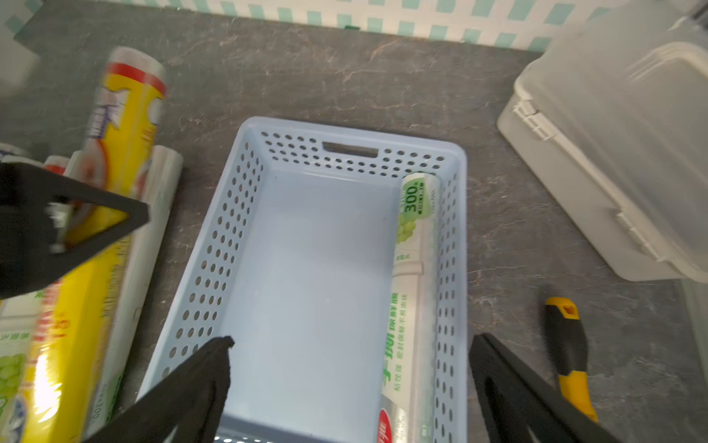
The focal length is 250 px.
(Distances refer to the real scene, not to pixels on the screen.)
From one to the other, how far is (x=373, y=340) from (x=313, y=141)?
22.9cm

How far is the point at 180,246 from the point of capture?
327 millimetres

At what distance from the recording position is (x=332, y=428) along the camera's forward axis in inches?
10.05

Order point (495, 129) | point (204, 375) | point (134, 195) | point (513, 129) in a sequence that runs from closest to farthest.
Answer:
point (204, 375) < point (134, 195) < point (513, 129) < point (495, 129)

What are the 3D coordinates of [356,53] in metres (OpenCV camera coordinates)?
(0.014, -0.270, 0.444)

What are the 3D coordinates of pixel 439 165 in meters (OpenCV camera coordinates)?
(0.107, -0.055, 0.291)

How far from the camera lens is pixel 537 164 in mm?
337

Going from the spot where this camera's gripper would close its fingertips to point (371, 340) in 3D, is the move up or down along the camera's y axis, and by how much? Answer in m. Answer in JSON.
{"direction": "down", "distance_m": 0.082}

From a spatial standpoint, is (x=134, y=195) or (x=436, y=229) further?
(x=436, y=229)

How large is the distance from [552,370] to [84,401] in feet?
1.471

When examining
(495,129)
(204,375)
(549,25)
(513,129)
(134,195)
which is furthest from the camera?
(549,25)

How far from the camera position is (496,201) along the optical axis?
33.9 centimetres

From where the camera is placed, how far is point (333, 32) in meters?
0.464

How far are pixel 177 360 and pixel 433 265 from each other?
0.260 m

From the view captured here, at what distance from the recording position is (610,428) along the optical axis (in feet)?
0.823

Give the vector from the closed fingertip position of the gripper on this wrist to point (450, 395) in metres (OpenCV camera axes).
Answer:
(0.085, 0.090, 0.113)

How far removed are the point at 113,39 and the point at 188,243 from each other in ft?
1.454

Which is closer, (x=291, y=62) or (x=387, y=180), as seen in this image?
(x=387, y=180)

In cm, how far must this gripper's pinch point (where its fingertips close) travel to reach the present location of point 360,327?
20.5

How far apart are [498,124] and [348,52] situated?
27.8 cm

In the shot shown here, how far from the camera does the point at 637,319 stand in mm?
285

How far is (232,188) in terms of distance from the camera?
276 mm

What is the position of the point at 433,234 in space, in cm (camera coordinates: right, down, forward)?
(9.5, 2.0, 27.6)

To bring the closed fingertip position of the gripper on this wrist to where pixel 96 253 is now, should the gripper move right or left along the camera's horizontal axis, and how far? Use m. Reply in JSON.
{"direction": "left", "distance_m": 0.174}

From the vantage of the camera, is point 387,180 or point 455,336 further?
point 387,180

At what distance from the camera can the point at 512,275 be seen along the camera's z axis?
0.998 feet

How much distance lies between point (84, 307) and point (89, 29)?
0.583 meters
